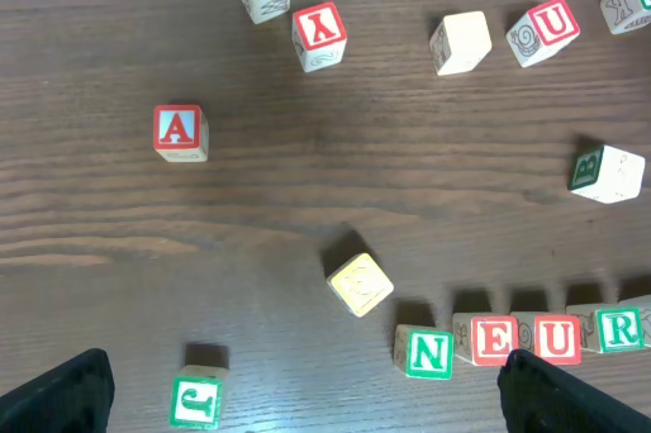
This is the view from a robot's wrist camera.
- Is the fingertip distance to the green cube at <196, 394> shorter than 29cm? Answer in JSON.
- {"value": true}
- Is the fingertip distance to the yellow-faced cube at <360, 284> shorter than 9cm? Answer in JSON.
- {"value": false}
